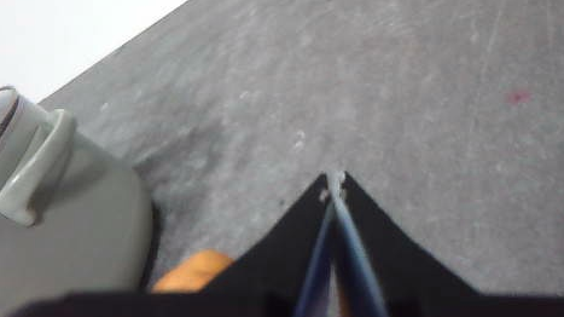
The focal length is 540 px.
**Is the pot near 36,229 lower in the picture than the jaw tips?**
yes

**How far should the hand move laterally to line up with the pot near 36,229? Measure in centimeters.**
left 16.6 cm

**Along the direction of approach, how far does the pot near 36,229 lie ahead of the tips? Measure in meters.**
0.141 m

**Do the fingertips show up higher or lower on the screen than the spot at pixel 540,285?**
higher

